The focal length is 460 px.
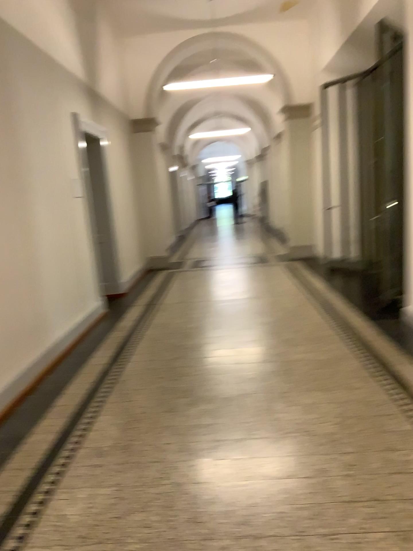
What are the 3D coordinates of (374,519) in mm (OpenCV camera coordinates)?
(725, 1063, 1994)

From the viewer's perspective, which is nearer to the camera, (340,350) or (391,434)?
(391,434)

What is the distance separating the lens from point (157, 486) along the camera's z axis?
2328 millimetres

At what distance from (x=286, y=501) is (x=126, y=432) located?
1.15 meters

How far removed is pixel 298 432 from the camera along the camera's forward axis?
272 centimetres

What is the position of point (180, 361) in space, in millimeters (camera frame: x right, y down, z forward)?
(-236, 775, 4059)

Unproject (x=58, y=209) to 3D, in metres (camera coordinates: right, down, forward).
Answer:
(-1.50, -0.65, 4.61)

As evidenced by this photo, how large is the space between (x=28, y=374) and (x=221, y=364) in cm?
159

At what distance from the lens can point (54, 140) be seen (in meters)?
4.66

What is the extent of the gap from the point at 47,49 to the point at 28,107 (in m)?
1.02

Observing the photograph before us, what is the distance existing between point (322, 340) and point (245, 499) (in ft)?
7.87

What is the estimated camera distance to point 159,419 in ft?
9.91

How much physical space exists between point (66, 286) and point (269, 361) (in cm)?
222

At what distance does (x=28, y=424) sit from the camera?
3.14 m

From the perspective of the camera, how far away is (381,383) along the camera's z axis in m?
3.35

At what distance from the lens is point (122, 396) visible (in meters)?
3.44

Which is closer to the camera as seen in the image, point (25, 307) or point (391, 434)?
point (391, 434)

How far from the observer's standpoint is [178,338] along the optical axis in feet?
15.5

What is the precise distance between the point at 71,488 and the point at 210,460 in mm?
741

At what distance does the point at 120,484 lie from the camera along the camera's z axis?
2371 millimetres
